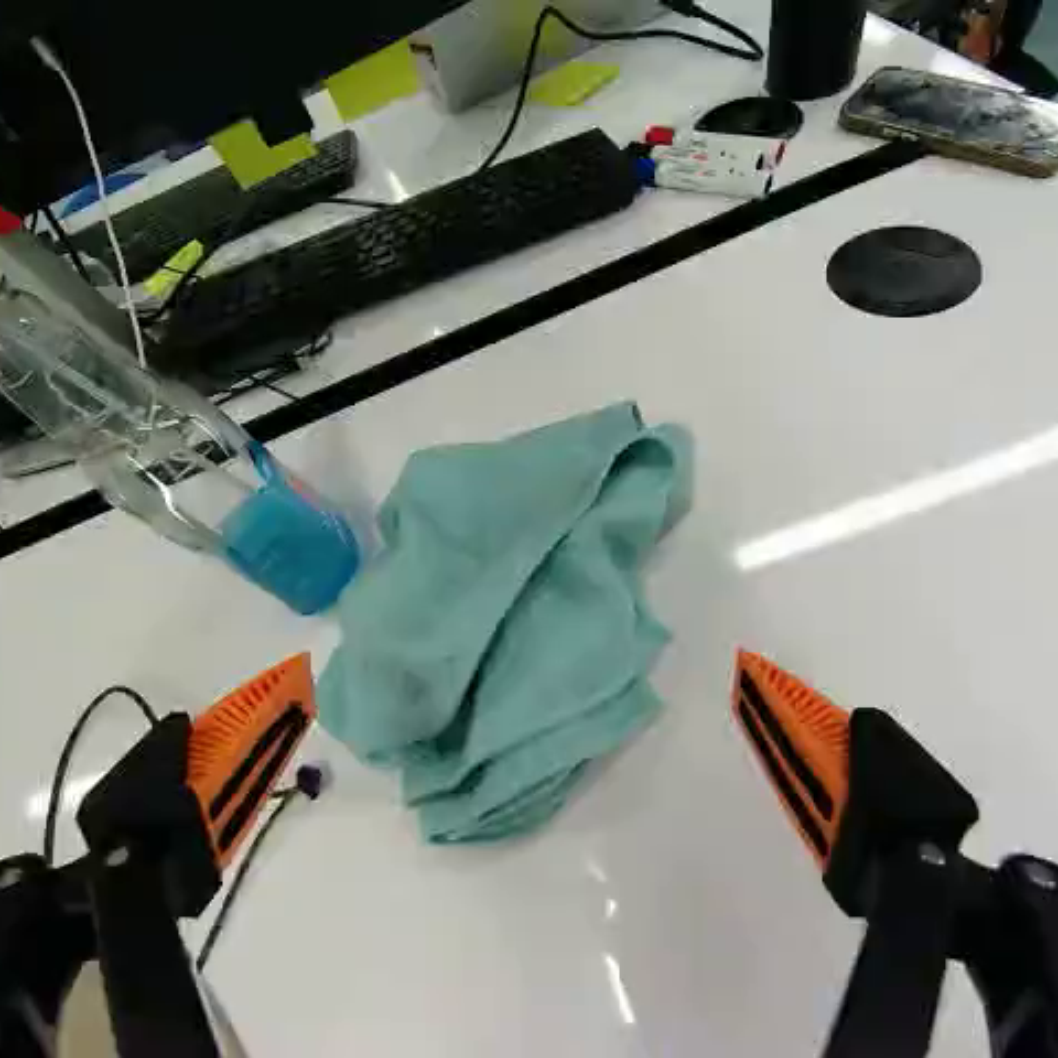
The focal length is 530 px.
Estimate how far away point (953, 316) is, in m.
0.325
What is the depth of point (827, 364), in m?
0.332
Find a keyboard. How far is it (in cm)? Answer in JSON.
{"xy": [459, 225], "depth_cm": 44.7}
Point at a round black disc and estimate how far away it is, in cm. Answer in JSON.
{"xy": [889, 270], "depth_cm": 35.2}
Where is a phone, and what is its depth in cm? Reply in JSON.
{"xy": [964, 120], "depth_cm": 38.2}
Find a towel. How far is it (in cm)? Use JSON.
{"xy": [488, 666], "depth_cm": 24.7}
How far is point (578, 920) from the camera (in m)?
0.231
